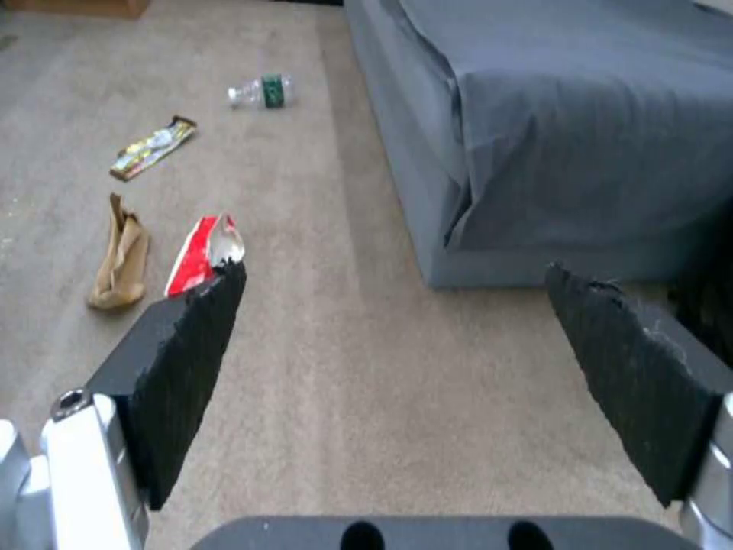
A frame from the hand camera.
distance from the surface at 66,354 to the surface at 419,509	20 inches
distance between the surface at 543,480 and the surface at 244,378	16 inches
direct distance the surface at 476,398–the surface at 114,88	43 inches
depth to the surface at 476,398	21 inches
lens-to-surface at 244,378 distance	20 inches
